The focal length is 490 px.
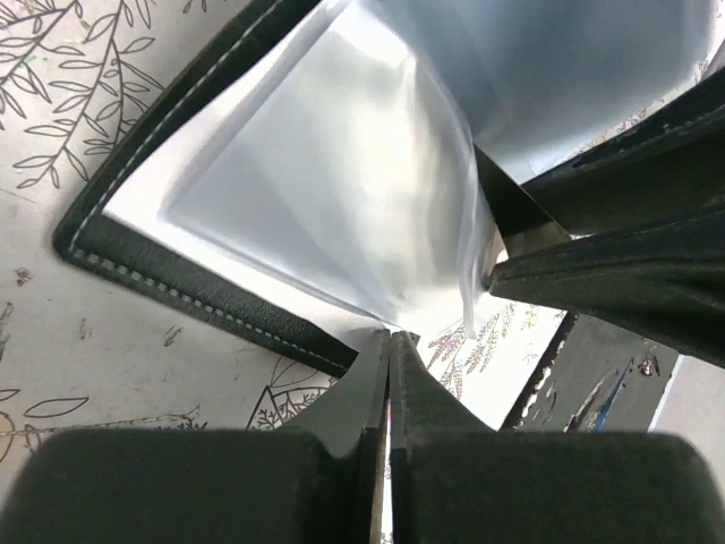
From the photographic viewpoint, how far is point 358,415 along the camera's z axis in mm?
83

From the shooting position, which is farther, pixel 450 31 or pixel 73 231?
pixel 450 31

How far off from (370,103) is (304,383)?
0.079 m

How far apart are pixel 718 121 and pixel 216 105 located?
0.110 m

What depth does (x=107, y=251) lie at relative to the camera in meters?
0.106

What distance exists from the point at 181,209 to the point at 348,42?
2.26 inches

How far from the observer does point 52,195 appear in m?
0.101

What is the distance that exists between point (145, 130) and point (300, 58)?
4.0 cm

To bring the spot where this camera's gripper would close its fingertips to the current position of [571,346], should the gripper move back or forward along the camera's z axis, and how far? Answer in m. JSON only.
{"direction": "forward", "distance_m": 0.077}

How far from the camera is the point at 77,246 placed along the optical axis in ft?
0.338

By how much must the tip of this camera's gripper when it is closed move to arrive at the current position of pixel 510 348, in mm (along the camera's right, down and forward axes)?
(53, 12, 50)

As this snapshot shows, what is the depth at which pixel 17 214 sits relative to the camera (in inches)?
3.84

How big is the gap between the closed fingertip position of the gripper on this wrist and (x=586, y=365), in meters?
0.139

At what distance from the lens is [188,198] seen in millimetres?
113

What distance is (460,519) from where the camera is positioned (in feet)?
0.096

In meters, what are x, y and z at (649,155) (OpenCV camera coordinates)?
(0.066, -0.027, 0.107)

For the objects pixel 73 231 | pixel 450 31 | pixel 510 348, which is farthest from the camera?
pixel 510 348

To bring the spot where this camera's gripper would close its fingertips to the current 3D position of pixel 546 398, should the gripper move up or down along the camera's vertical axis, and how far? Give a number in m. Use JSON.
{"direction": "down", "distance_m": 0.038}

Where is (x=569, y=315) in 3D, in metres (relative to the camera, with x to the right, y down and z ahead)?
(0.099, 0.021, 0.225)

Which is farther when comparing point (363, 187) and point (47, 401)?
point (363, 187)

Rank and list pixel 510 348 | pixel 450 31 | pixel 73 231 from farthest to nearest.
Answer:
pixel 510 348, pixel 450 31, pixel 73 231

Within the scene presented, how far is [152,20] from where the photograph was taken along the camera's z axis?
10.9 cm

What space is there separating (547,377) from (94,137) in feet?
0.640

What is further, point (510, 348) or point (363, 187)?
point (510, 348)

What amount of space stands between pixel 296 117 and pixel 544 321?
146mm

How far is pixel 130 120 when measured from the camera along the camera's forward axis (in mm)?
108

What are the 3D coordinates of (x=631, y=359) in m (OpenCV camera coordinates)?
(0.152, 0.050, 0.263)
